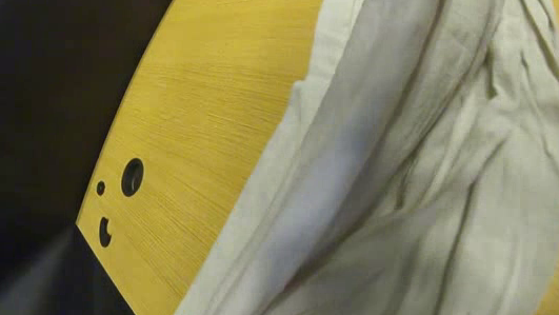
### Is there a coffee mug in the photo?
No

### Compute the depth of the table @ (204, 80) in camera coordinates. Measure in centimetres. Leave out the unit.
42.1

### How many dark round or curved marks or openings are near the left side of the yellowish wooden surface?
Three

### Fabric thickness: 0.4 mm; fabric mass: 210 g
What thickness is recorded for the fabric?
The fabric's recorded thickness is 0.4 mm.

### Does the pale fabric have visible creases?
Yes

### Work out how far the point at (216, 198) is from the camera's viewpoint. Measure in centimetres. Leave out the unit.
33.1

